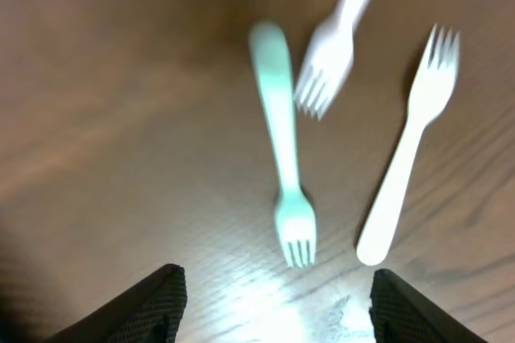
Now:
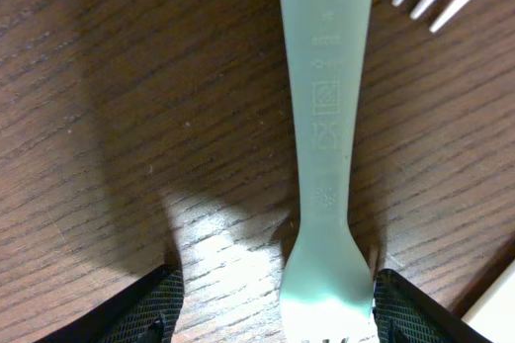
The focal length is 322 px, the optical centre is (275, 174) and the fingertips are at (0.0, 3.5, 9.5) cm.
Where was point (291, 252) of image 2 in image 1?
[277, 205]
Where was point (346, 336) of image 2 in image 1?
[308, 238]
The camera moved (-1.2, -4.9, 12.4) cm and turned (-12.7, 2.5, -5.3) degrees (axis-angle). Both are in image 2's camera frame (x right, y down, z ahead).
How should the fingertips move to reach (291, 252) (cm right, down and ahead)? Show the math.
Match in image 1: (277, 205)
Lens distortion: small
With the camera's turn undone = (277, 205) rotated by (12.7, -2.5, 5.3) degrees = (263, 133)
Parallax in y = 133 − 252 = -119 px
Pixels from centre = 133 − 174 = -41 px
Depth = (focal length × move down − pixels from centre × move ahead) / parallax = (322 × (-4.9) − (-41) × 12.4) / (-119) = (-1577.8 − (-508.4)) / (-119) = -1069.4 / (-119) = 9.0 cm
Right of the camera = (x − centre x) × depth / focal length = (291 − 275) × 9.0 / 322 = 0.4 cm
Down from the camera = (y − centre y) × depth / focal length = (252 − 174) × 9.0 / 322 = 2.2 cm
From the fingertips = (right, down, depth) − fingertips = (0.4, 2.2, 9.0) − (0.0, 3.5, 9.5) = (0.4, -1.3, -0.5) cm
Would closing now pinch that exact spot? maybe
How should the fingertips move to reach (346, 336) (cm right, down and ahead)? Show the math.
Match in image 1: (308, 238)
Lens distortion: small
With the camera's turn undone = (308, 238) rotated by (12.7, -2.5, 5.3) degrees = (291, 168)
Parallax in y = 168 − 336 = -168 px
Pixels from centre = 168 − 174 = -6 px
Depth = (focal length × move down − pixels from centre × move ahead) / parallax = (322 × (-4.9) − (-6) × 12.4) / (-168) = (-1577.8 − (-74.4)) / (-168) = -1503.4 / (-168) = 8.9 cm
Right of the camera = (x − centre x) × depth / focal length = (346 − 275) × 8.9 / 322 = 2.0 cm
Down from the camera = (y − centre y) × depth / focal length = (336 − 174) × 8.9 / 322 = 4.5 cm
From the fingertips = (right, down, depth) − fingertips = (2.0, 4.5, 8.9) − (0.0, 3.5, 9.5) = (2.0, 1.0, -0.6) cm
Would closing now pinch that exact spot? maybe
